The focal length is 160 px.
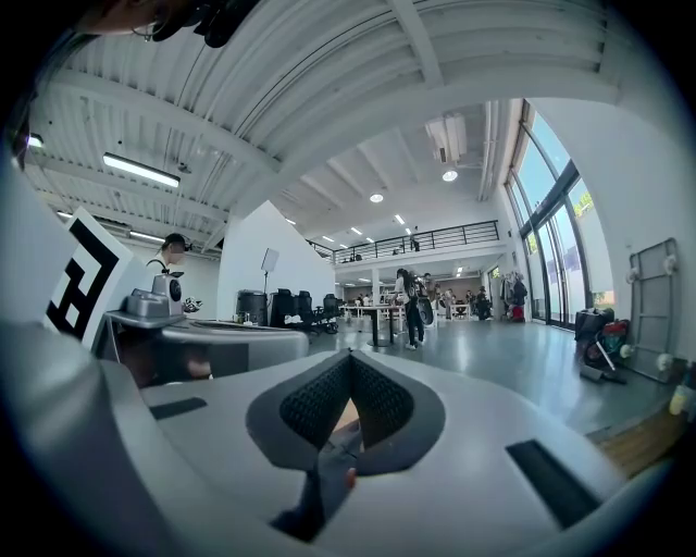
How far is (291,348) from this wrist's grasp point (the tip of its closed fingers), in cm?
3.9

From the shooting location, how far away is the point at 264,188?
199.2cm

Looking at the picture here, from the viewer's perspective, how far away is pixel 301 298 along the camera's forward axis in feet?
12.50

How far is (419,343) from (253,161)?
11.990ft

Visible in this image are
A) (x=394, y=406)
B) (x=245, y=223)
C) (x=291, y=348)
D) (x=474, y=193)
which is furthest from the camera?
(x=474, y=193)

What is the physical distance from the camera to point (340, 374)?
9.1 centimetres

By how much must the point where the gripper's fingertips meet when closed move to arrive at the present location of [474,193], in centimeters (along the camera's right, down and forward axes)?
(401.2, -264.1, 418.7)

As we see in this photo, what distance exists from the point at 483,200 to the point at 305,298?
6.28 meters

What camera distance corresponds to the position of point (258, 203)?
223.1cm

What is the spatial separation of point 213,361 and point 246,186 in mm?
2899

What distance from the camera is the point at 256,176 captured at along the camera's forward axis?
1.93 m

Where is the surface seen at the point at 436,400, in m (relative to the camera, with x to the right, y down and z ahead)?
(0.035, 0.053, 0.052)

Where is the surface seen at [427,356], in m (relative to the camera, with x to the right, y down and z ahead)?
(1.113, 1.229, 2.118)

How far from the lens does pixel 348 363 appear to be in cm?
9.7

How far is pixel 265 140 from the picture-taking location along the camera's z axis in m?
1.44

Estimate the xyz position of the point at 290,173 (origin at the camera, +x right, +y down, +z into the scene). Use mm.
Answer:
(-732, -1189, 1728)

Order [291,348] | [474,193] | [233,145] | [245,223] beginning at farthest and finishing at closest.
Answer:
[474,193]
[245,223]
[233,145]
[291,348]

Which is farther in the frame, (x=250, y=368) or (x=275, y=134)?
(x=275, y=134)

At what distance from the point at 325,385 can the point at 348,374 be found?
0.02 meters

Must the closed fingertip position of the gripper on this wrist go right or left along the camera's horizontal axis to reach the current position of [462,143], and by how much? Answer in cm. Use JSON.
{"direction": "right", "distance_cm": 275.3}

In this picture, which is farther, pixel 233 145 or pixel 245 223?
pixel 245 223

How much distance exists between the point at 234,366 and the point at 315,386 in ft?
0.17

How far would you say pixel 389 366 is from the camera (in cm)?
8.3

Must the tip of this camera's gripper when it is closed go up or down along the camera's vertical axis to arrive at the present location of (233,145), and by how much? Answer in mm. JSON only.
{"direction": "up", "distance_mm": 1398}

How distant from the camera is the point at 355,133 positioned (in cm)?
124.8

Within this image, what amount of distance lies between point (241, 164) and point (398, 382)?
267.6 cm

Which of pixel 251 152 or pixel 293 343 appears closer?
pixel 293 343
